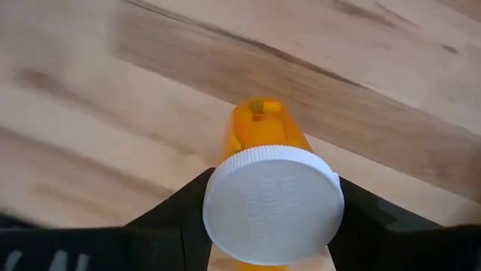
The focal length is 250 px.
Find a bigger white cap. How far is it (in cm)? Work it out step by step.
Location: (273, 213)
Endpoints: (204, 205), (343, 205)
Apparent size = 343 - 204 = 139 px
Actual size: about 4.3 cm
Distance from the camera = focal length * actual size / apparent size = 250 * 4.3 / 139 = 7.7 cm
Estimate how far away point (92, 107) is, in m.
0.181
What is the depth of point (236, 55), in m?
0.157
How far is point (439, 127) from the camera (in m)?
0.161
